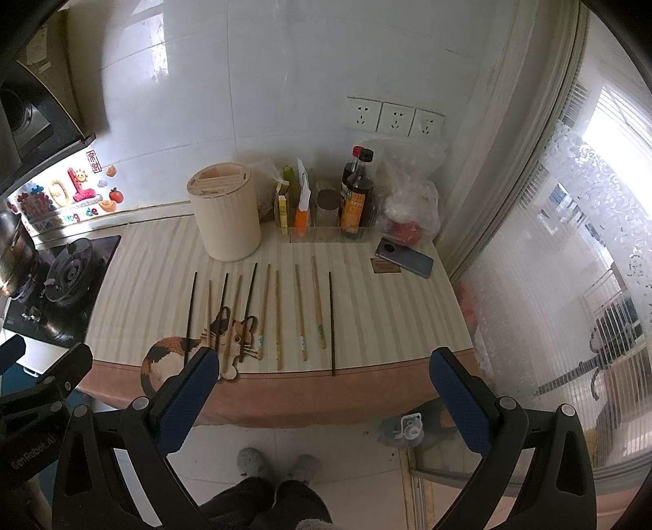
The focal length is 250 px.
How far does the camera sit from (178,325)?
0.447 m

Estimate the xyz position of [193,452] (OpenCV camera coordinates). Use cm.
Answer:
(-62.5, 79.2, 82.2)

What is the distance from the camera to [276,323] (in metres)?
0.470

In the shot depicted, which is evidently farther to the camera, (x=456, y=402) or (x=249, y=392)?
(x=249, y=392)

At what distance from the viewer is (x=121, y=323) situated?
1.393 feet

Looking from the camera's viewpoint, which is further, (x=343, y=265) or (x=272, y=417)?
(x=343, y=265)

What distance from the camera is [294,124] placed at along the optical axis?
47.7 centimetres

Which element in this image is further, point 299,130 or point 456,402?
point 299,130

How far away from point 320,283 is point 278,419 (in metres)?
0.283

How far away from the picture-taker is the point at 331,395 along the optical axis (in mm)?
411

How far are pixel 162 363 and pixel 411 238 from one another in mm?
595

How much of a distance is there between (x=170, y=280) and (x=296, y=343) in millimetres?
328

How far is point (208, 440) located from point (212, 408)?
0.778 metres

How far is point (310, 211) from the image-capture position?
52.7 centimetres

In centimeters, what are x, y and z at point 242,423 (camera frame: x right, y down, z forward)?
(-16.3, 26.8, 39.0)

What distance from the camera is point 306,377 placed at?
42.4cm

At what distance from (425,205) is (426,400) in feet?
1.302

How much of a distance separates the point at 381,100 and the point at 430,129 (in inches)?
5.70

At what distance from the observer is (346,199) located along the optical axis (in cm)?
51.2

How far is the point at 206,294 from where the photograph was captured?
489 mm

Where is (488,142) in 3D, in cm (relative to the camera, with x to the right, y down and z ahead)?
(33.1, -28.6, 39.5)
